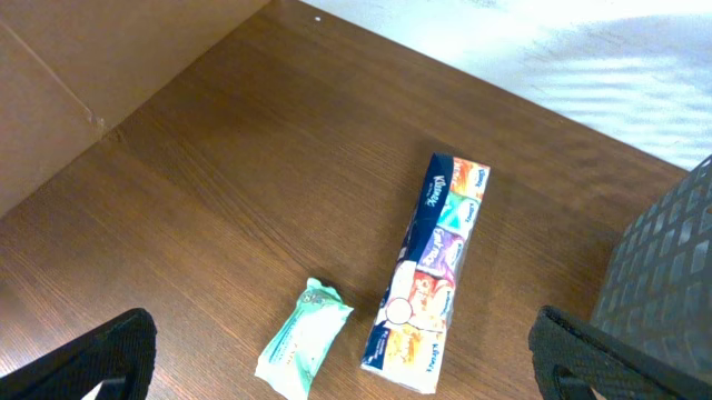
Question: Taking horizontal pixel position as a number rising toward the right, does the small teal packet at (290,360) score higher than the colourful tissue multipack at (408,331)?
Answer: No

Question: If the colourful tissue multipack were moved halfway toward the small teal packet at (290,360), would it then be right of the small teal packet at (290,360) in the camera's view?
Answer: Yes

